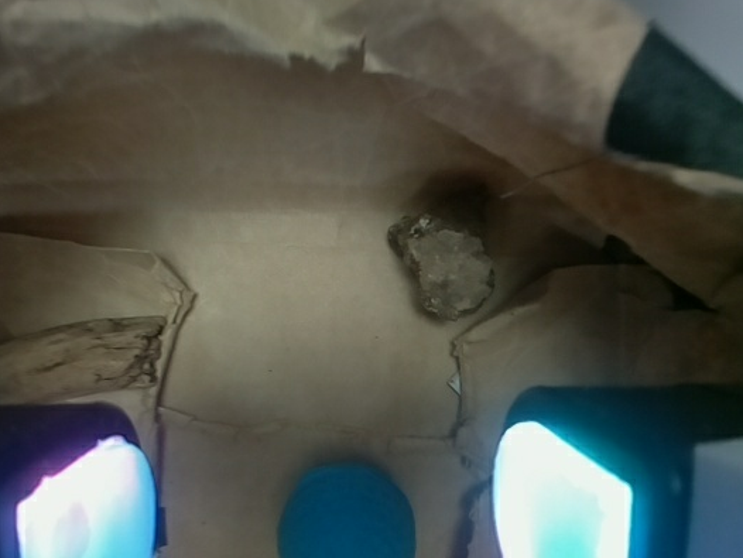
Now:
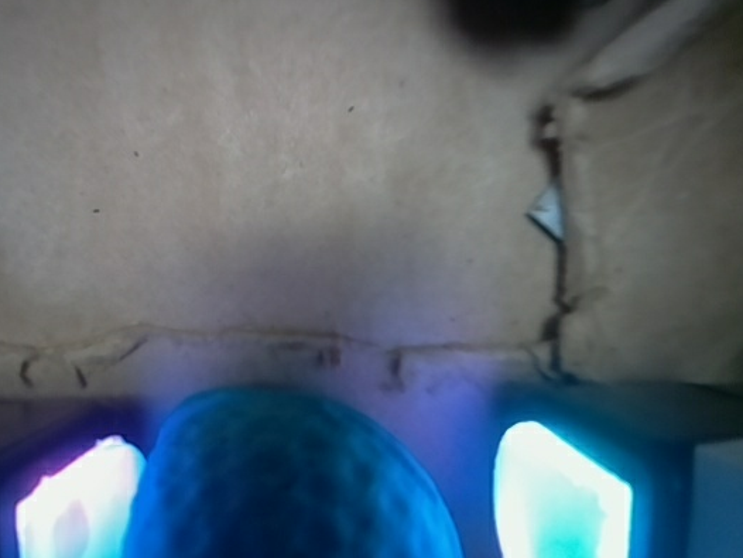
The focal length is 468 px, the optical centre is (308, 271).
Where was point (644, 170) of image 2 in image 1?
[497, 368]
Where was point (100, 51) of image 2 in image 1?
[277, 307]
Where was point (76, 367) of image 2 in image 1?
[257, 436]
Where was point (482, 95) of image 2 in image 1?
[430, 333]
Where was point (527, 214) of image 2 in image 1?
[447, 383]
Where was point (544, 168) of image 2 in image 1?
[454, 365]
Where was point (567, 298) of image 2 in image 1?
[461, 420]
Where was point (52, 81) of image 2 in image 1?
[257, 317]
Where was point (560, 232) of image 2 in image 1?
[459, 392]
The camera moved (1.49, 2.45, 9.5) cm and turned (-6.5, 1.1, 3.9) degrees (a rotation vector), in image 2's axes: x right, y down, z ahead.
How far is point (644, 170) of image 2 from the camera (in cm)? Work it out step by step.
Match in image 1: (497, 368)
Lens distortion: too large to triangulate
Depth by eye ≈ 6.1 cm
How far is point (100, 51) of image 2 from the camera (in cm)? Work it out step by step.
Match in image 1: (277, 307)
Lens distortion: small
Corrected for the turn = (277, 307) rotated by (6.5, -1.1, -3.9) degrees = (269, 256)
Disparity in y = 256 − 51 = 205 px
Pixels from centre = 256 − 271 = -15 px
Depth = (focal length × move down − pixels from centre × move ahead) / disparity = (468 × 2.45 − (-15) × 9.5) / 205 = (1146.6 − (-142.5)) / 205 = 1289.1 / 205 = 6.3 cm
